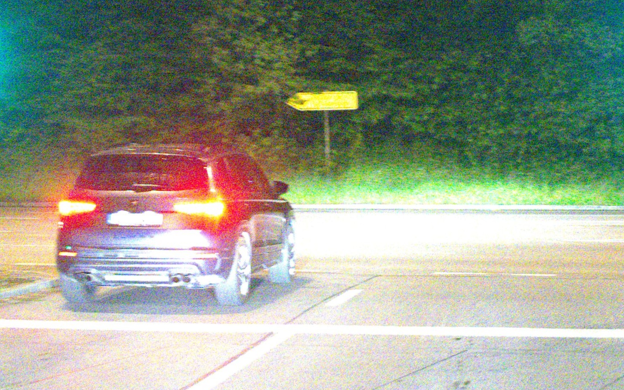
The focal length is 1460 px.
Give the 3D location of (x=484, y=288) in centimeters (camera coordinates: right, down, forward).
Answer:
(193, 104, 1632)

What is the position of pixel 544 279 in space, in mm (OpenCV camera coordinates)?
(2787, 1012, 17452)

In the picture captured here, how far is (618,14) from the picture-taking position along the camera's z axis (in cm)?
4200

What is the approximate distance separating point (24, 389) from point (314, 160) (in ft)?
108

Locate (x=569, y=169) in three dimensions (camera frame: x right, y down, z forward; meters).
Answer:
(7.13, -0.70, 40.28)

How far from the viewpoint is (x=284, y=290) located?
53.1 feet

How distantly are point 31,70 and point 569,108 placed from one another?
1613cm

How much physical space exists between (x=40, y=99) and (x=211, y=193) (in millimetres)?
32366

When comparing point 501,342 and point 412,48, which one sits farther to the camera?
point 412,48

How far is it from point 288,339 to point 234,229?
173 centimetres

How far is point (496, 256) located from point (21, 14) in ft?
89.9

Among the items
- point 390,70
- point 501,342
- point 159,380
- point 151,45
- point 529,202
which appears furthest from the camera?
point 151,45

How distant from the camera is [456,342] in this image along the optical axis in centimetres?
1176

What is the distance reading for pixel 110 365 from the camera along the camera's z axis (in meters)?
10.5

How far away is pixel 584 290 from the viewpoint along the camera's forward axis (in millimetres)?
16215

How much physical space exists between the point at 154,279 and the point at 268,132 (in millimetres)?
29445

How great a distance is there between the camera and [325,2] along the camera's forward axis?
139 feet

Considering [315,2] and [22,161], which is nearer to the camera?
[315,2]

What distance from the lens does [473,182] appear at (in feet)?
129

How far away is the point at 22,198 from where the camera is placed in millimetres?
41730

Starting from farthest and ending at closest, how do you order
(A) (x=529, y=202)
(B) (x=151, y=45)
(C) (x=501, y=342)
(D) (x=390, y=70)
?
(B) (x=151, y=45)
(D) (x=390, y=70)
(A) (x=529, y=202)
(C) (x=501, y=342)

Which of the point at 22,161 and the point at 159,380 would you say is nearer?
the point at 159,380

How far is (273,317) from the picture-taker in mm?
13401
